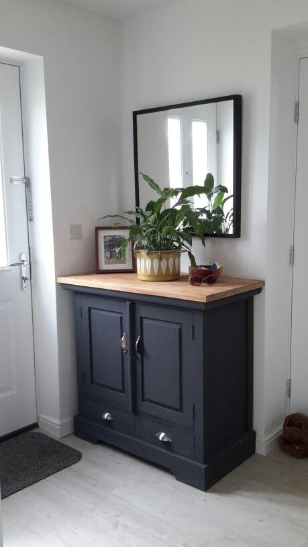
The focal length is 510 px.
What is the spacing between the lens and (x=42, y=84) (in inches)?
106

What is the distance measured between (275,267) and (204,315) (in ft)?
1.94

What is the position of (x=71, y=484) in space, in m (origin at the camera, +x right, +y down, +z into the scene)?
(-0.40, 1.02, 2.45)

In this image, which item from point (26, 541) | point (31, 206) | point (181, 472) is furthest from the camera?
point (31, 206)

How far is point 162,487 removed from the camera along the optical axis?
2.39m

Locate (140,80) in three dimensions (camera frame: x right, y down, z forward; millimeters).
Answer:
(-79, -1146, 3002)

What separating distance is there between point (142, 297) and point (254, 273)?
613 millimetres

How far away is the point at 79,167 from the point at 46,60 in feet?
1.93

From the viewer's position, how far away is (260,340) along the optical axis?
263 cm

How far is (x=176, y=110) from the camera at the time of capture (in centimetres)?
280

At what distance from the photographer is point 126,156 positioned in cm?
315

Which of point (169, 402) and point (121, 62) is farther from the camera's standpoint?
point (121, 62)

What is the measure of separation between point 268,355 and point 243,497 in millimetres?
712

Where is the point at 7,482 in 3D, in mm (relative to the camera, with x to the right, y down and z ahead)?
(-716, 1018, 2471)

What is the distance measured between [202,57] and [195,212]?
833mm

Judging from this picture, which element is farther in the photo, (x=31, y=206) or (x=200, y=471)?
(x=31, y=206)

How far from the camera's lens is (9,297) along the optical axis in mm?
2855

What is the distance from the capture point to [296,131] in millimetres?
2635

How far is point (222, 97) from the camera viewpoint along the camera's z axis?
101 inches

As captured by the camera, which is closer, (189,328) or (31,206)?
(189,328)

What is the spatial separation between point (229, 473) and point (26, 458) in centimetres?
106

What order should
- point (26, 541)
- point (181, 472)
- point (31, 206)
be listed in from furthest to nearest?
point (31, 206), point (181, 472), point (26, 541)

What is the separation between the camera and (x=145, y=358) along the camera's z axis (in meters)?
2.53
